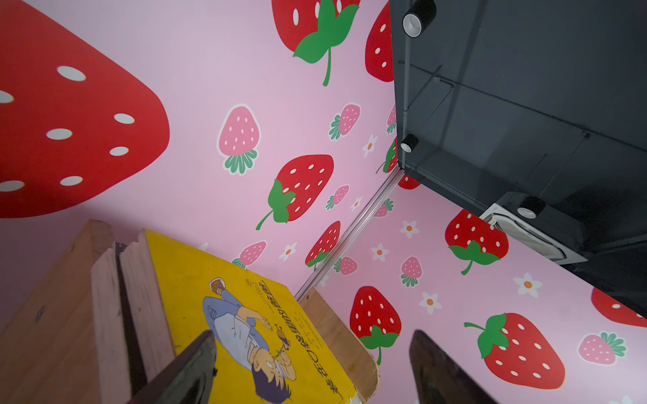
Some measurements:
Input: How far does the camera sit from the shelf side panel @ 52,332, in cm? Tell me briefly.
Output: About 14.1 cm from the camera.
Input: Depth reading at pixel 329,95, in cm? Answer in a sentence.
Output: It's about 40.6 cm away.
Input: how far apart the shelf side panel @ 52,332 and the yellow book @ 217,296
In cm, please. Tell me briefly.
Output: About 9.8 cm apart.
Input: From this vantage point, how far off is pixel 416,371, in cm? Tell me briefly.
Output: About 8.7 cm.
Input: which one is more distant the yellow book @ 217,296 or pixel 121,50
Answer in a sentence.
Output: Pixel 121,50 lies farther out.
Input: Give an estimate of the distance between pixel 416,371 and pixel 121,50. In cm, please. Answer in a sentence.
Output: My estimate is 30.0 cm.
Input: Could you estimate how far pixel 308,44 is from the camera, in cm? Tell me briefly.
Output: Close to 32.2 cm.
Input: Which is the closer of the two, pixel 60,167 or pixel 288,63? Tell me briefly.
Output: Looks like pixel 60,167.
